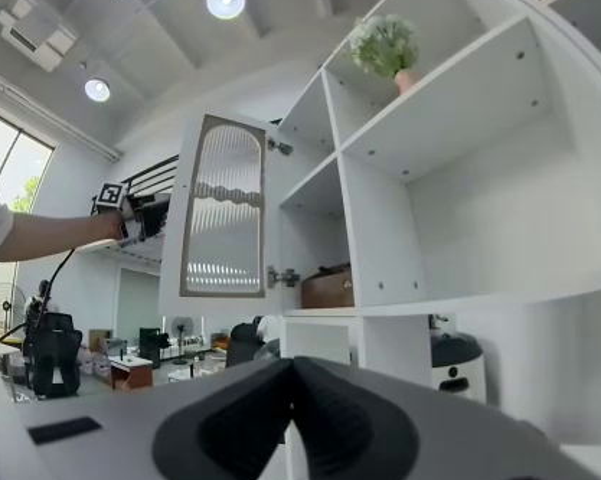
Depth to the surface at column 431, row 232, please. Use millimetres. around 470 millimetres
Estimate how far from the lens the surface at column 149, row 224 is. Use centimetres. around 49.5 centimetres
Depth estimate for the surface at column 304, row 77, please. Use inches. around 118.2 inches
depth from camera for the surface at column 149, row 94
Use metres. around 3.809 metres
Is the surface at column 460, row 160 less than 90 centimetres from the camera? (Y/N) Y
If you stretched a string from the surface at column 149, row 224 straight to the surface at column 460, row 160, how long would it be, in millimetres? around 774 millimetres
